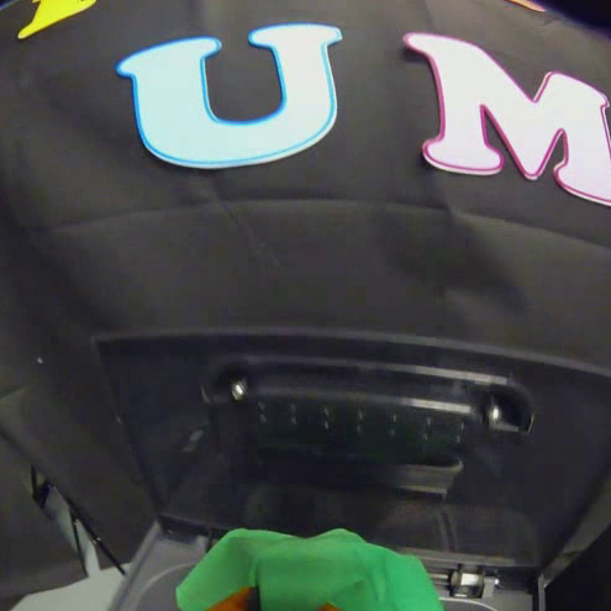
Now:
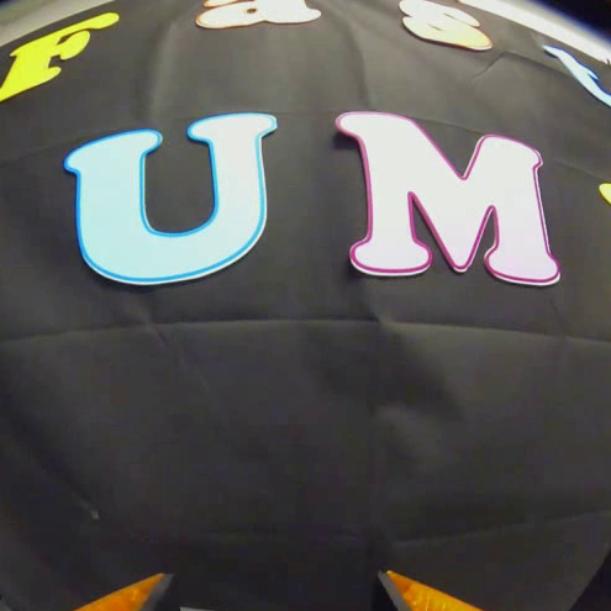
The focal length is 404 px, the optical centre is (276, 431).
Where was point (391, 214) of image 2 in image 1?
[463, 120]
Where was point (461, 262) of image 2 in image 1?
[531, 170]
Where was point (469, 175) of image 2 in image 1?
[539, 100]
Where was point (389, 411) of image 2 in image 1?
[455, 299]
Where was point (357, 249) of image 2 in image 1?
[429, 146]
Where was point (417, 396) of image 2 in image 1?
[483, 287]
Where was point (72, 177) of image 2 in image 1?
[126, 80]
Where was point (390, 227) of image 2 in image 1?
[462, 131]
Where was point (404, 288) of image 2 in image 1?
[475, 185]
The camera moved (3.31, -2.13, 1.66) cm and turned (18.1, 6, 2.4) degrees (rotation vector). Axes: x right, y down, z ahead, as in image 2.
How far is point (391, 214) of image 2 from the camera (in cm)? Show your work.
Match in image 1: (463, 120)
Lens distortion: too large to triangulate
Depth ≈ 47.2 cm
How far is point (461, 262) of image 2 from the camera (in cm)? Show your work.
Match in image 1: (531, 170)
Lens distortion: too large to triangulate
Depth ≈ 49.1 cm
